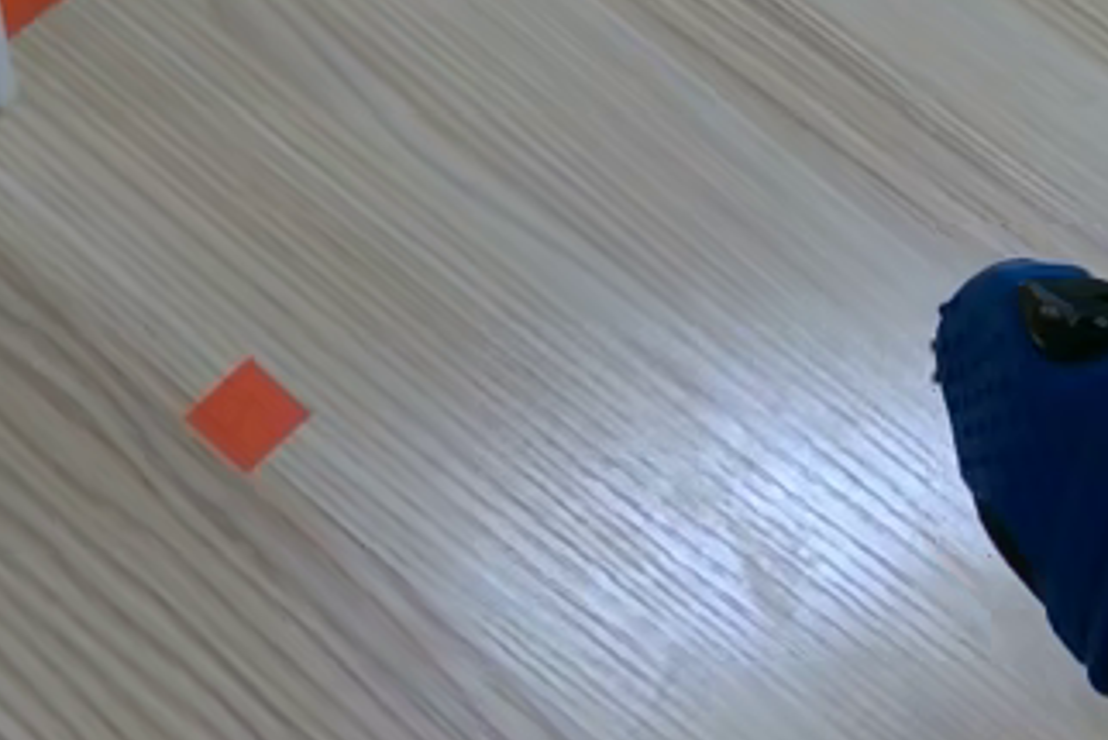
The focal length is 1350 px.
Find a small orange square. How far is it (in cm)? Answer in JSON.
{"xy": [246, 414], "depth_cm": 30.5}
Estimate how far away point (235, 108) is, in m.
0.34
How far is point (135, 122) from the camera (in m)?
0.33
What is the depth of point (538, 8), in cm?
37.0
